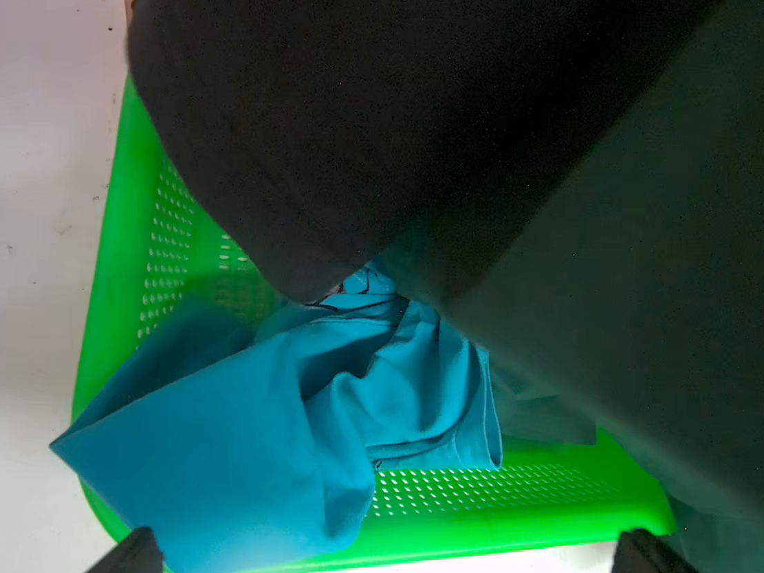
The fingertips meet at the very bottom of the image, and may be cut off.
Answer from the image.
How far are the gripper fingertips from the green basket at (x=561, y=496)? about 8.1 inches
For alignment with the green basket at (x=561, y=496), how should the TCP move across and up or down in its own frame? 4.0 inches to the right, 5.1 inches down
